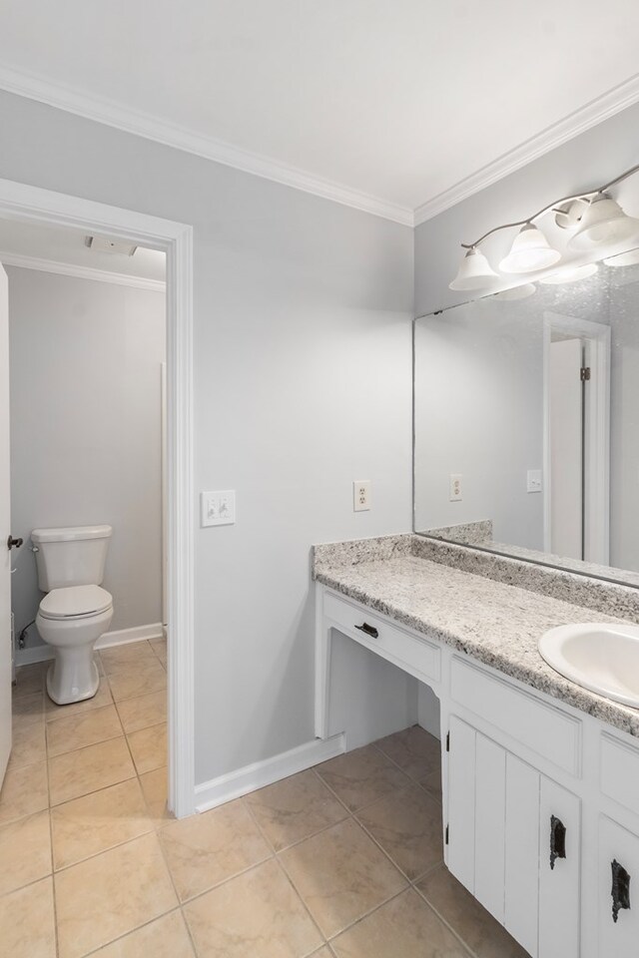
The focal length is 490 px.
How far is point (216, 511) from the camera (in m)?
1.713
